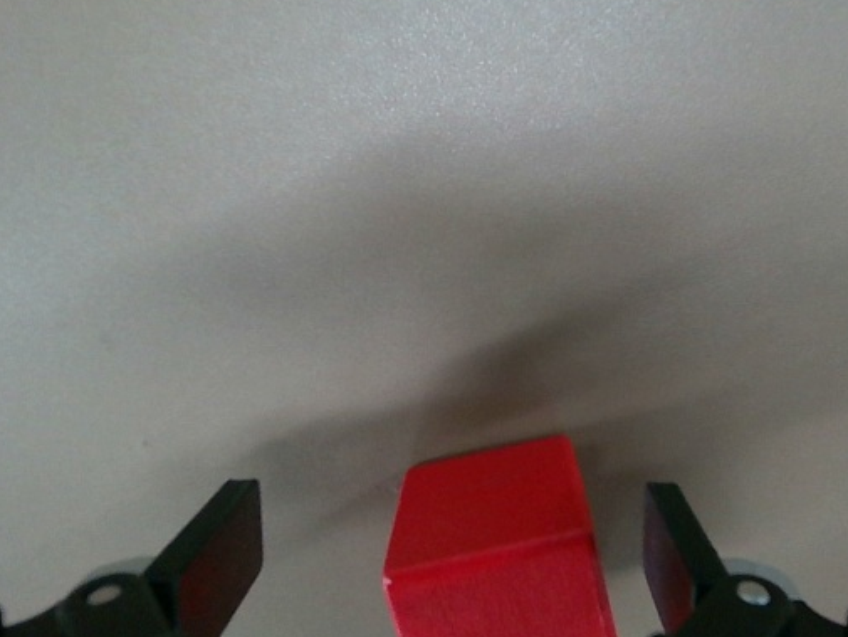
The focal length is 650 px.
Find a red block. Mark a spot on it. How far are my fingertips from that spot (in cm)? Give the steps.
Where the fingertips would meet: at (454, 497), depth ≈ 16.4 cm
Red block: at (492, 558), depth ≈ 14.5 cm
Ahead = object depth − fingertip depth = 14.5 − 16.4 = -1.9 cm
Right of the fingertips ≈ 1.0 cm
Down from the fingertips ≈ 0.7 cm
Total distance = √(ahead² + right² + down²) = √((-1.9)² + 1.0² + 0.7²) = 2.3 cm
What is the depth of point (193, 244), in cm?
17.4
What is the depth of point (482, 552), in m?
0.147
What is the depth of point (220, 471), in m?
0.186
